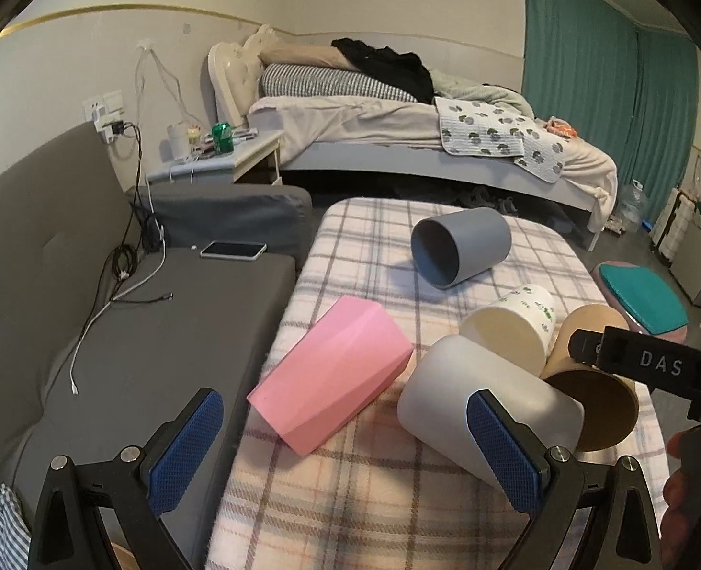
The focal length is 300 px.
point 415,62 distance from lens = 1.232m
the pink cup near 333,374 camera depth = 0.157m
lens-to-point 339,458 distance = 0.165m
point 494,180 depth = 1.236m
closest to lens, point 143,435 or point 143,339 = point 143,435
